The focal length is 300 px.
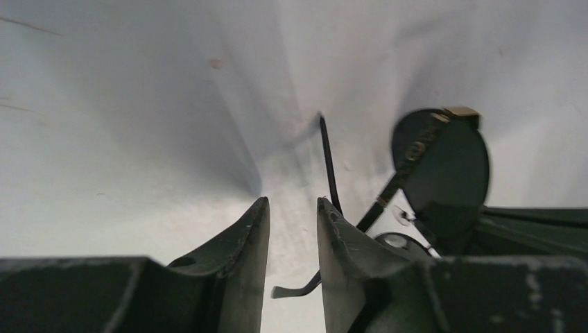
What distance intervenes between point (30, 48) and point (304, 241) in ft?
0.49

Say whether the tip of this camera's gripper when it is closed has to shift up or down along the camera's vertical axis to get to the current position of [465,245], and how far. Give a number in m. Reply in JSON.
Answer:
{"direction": "down", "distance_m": 0.019}

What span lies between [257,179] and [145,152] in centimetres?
5.1

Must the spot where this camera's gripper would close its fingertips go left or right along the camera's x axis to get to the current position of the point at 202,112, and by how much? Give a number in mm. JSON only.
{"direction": "left", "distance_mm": 37}

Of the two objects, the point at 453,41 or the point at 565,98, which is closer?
the point at 453,41

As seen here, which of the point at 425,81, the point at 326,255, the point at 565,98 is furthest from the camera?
the point at 565,98

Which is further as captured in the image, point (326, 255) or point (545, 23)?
point (545, 23)

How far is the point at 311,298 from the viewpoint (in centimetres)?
22.0

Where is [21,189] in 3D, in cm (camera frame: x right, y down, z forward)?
(-10.7, 0.9, 11.6)

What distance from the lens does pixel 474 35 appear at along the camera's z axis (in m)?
0.14

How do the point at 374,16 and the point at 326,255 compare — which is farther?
the point at 374,16

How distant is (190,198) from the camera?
142 millimetres

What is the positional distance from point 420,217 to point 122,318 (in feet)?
0.51

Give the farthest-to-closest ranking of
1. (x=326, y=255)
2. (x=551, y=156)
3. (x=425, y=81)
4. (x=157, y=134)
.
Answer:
(x=551, y=156), (x=425, y=81), (x=157, y=134), (x=326, y=255)

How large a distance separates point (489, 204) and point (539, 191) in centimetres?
5.3

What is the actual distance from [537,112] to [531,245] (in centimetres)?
11.9

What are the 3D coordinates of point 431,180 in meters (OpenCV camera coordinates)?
(0.068, 0.006, 0.148)

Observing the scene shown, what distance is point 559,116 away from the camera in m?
0.20

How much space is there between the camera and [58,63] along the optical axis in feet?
0.32

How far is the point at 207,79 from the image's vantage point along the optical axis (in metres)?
0.12

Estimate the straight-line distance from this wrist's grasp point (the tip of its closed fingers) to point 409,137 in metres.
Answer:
0.07

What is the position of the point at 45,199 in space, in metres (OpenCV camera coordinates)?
(-0.102, 0.013, 0.121)

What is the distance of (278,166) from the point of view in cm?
14.8

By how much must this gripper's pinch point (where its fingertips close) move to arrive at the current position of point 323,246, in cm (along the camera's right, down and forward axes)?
(1.2, 1.0, -4.3)

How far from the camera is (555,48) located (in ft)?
0.54

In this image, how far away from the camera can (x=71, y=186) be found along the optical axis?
0.398 feet

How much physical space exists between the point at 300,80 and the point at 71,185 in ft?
0.34
